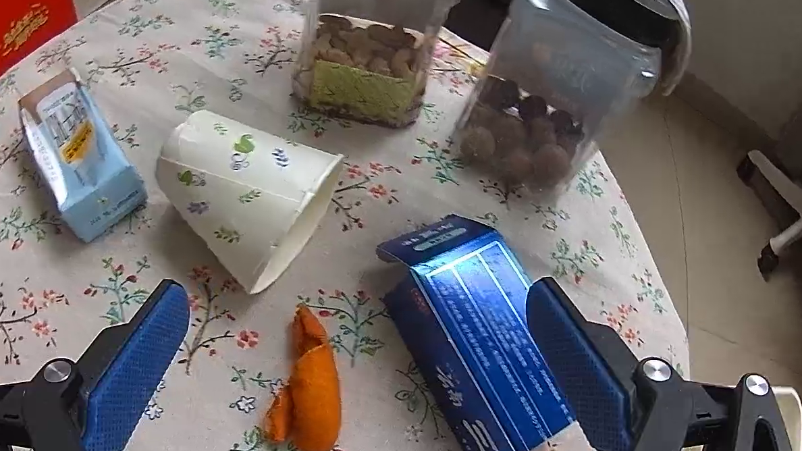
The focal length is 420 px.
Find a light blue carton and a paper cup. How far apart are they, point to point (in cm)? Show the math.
Light blue carton: pixel (88, 171), depth: about 19.4 cm
Paper cup: pixel (252, 192), depth: about 18.6 cm
Gap across the image: about 10.1 cm
Depth gap = 19.4 - 18.6 = 0.8 cm
Straight-line distance = sqrt(gap across the image^2 + depth gap^2) = sqrt(10.1^2 + 0.8^2) = 10.1 cm
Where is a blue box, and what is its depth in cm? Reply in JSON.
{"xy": [459, 305], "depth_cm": 17.9}
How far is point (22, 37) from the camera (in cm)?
47.8
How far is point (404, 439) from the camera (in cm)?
17.1
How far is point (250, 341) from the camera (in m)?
0.190
